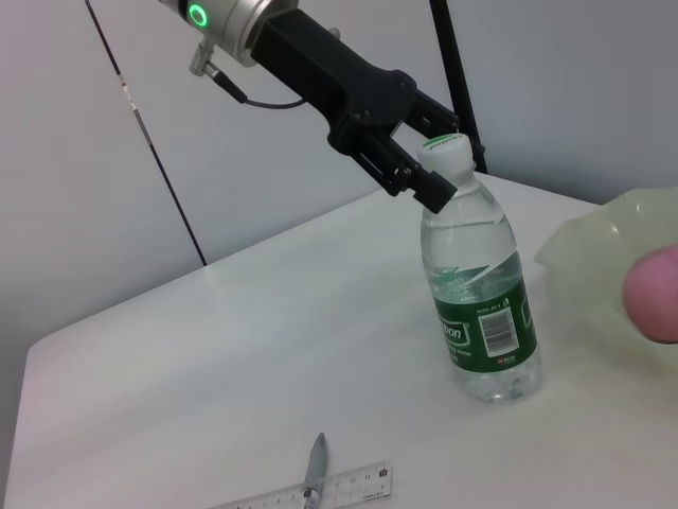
Operator: If this photo were rotated 90 degrees counterclockwise, would the bottle at pixel 471,259 end up nearer the top or bottom?
1) bottom
2) top
Robot: 2)
Operator: With x increasing rightward, is the step dx from the bottle at pixel 471,259 to the image centre positive?
1) no
2) yes
Robot: 1)
